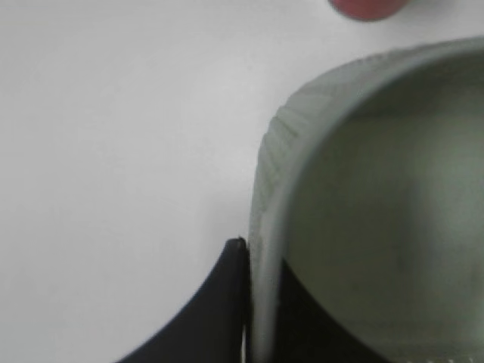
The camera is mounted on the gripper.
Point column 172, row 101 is 0.00 meters above the table.
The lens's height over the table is 0.23 meters.
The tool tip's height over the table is 0.12 meters.
